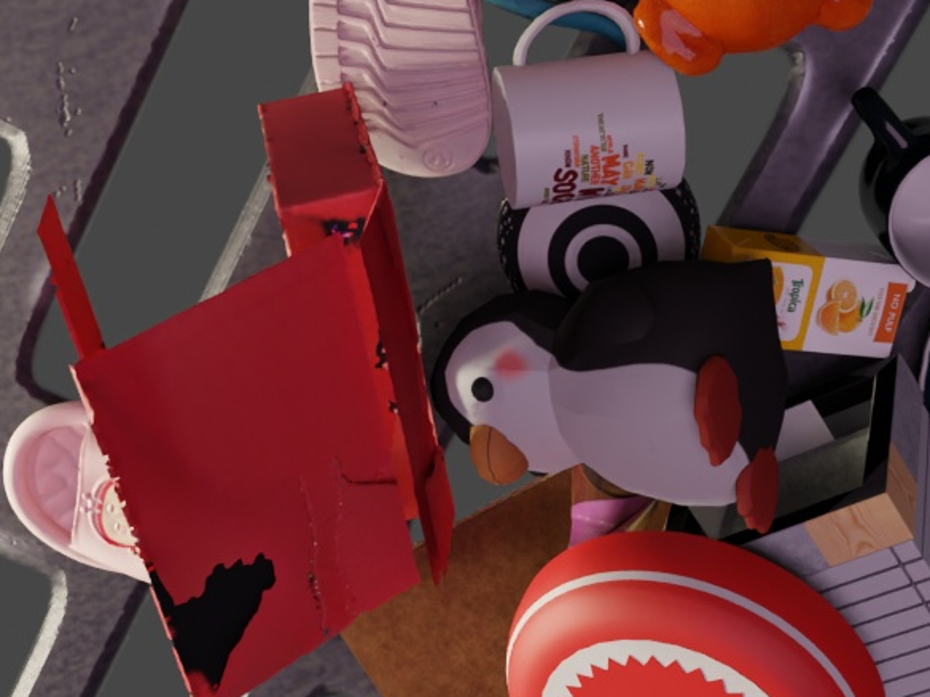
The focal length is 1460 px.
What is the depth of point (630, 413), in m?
0.71
